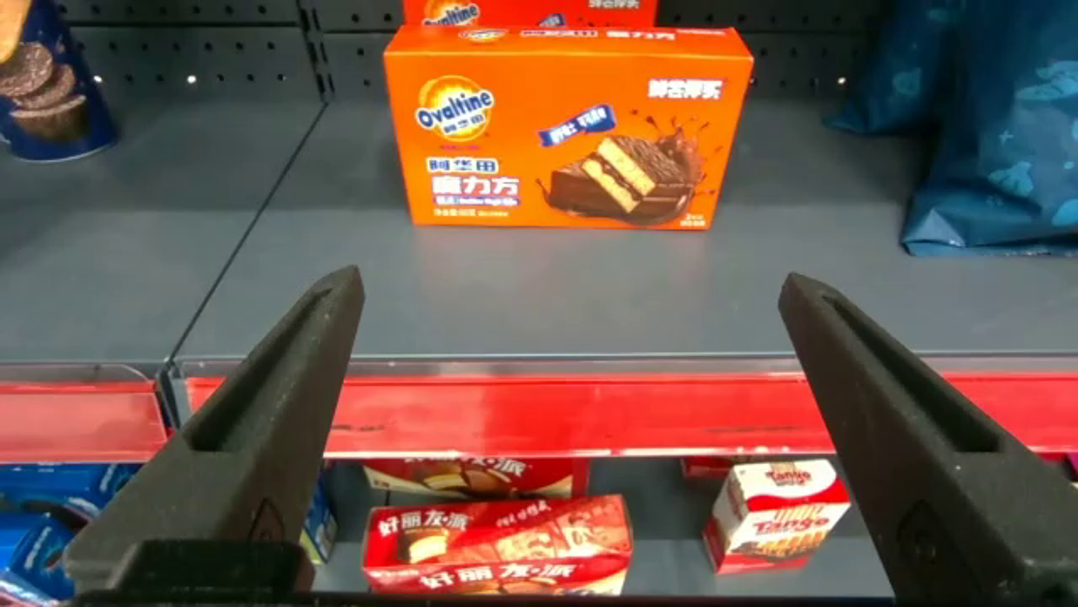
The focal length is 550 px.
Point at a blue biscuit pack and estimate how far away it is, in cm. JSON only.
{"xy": [36, 582], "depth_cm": 48.1}
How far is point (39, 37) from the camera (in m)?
0.35
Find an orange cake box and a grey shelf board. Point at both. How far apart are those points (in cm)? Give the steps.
Orange cake box: at (566, 125), depth ≈ 28.7 cm
Grey shelf board: at (480, 294), depth ≈ 28.5 cm
Difference in the image plane ≈ 9.8 cm
Depth difference = 28.7 − 28.5 = 0.2 cm
Straight-line distance = √(difference in the image plane² + depth difference²) = √(9.8² + 0.2²) = 9.8 cm
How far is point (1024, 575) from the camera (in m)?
0.06
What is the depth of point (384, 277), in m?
0.29
